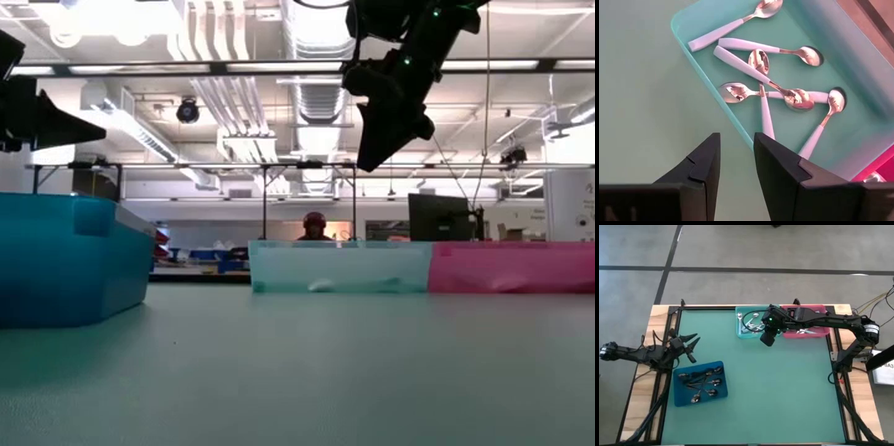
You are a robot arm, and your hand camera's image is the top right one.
[request] Give the horizontal offset in the image from the fingertips to the teal bin seen at (852, 58). I need it in cm. Just the number. Count left as positive.
[reply] -16.3
[request] From where this photo was taken, how far away is the teal bin seen at (852, 58), in cm? Just the number.
[reply] 26.8
[request] Looking at this wrist-camera photo, should the end effector go up or down to be pointed right at the teal bin seen at (852, 58)?
[reply] up
